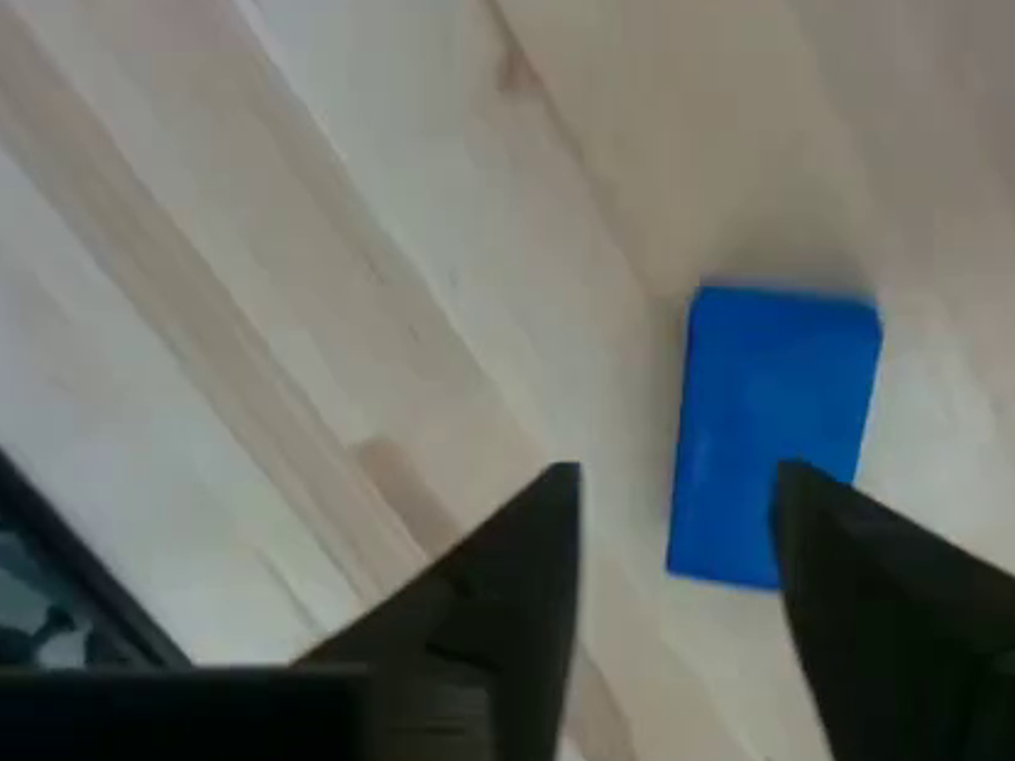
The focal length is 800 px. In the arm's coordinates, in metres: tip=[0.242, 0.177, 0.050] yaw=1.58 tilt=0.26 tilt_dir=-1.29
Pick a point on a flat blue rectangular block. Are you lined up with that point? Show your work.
Flat blue rectangular block: pixel (771, 434)
Spot straight below the gripper: (735, 359)
Offset right in the picture ≈ 0.008 m
Offset up in the picture ≈ -0.015 m
Picture right, in the arm's axes = (cos(yaw), sin(yaw)) = (cos(1.58), sin(1.58)) = (-0.009, 1.000)
Picture up, in the arm's axes = (-sin(yaw), cos(yaw)) = (-1.000, -0.009)
Move = offset right * picture right + offset up * picture up = 0.008 * (-0.009, 1.000) + (-0.015) * (-1.000, -0.009) = (0.015, 0.008) m
Target = tip + move = (0.242, 0.177) + (0.015, 0.008) = (0.257, 0.185) m
Length of the move = sqrt(0.015^2 + 0.008^2) = 0.017 m
Lined up (within 0.02 m)? 0.017 < 0.02, so yes
